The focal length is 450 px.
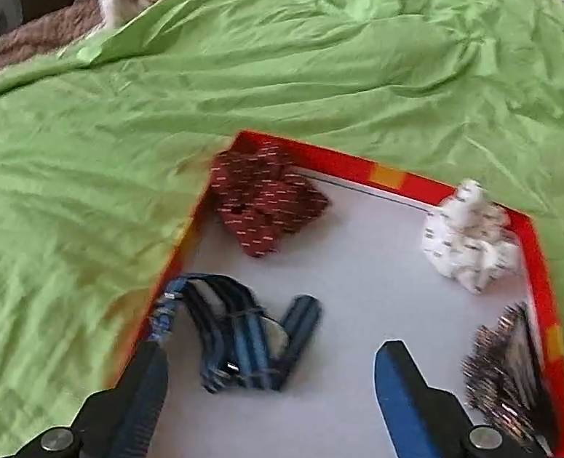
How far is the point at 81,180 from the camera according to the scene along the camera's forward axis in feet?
1.022

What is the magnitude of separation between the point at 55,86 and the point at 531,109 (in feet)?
1.921

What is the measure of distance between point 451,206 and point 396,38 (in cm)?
30.7

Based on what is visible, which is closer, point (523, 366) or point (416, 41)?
point (523, 366)

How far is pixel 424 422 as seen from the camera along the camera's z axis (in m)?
0.079

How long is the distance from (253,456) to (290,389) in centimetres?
4.5

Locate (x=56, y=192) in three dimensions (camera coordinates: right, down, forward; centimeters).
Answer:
(-16.5, -2.7, 29.7)

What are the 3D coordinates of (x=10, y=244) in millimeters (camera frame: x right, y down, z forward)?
(-180, 10, 258)

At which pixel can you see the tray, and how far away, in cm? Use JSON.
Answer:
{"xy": [543, 273], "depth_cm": 31.2}

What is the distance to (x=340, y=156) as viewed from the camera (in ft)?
1.164

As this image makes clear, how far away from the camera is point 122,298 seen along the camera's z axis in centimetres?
25.3

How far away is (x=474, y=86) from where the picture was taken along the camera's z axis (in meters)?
0.553

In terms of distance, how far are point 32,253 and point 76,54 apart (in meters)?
0.279

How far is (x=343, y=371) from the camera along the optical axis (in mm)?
250

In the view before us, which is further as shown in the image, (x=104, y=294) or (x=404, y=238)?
(x=404, y=238)

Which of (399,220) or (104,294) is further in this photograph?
(399,220)

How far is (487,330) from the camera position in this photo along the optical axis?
10.44 inches

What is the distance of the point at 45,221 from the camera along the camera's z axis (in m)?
0.275
